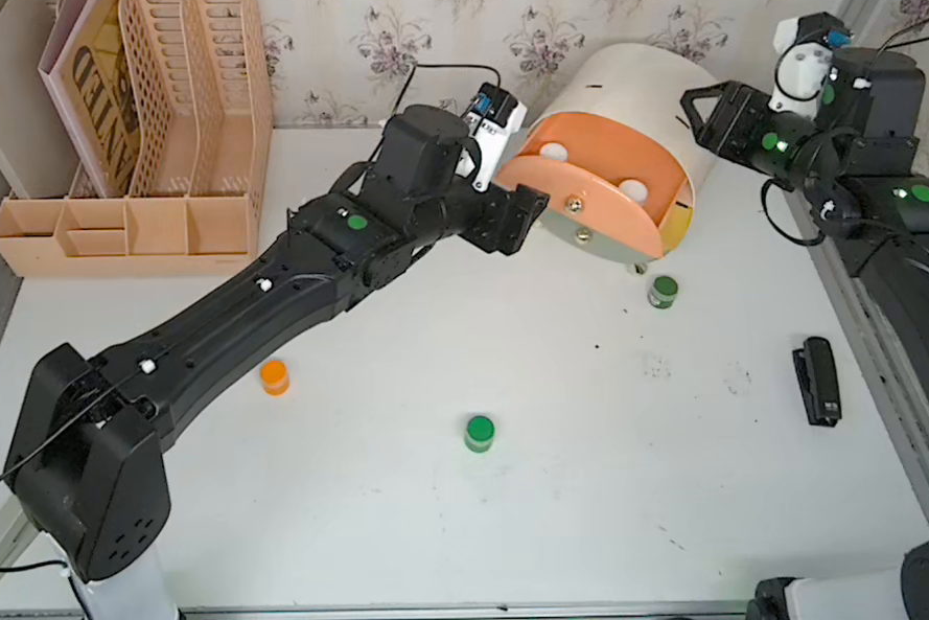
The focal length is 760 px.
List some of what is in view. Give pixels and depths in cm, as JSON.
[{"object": "yellow middle drawer", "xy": [679, 221], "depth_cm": 91.7}, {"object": "beige desk file organizer", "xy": [170, 110], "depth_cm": 121.7}, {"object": "green paint can near cabinet", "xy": [660, 296], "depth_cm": 100.1}, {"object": "green paint can", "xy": [481, 429], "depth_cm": 87.6}]
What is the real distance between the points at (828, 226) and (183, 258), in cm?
75.9
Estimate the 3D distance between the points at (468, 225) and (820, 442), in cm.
54.8
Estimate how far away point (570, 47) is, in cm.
117.2
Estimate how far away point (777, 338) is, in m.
0.98
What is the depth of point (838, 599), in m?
0.59
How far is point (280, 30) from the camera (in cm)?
114.7
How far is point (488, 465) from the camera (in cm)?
88.4
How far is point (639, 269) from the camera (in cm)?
104.7
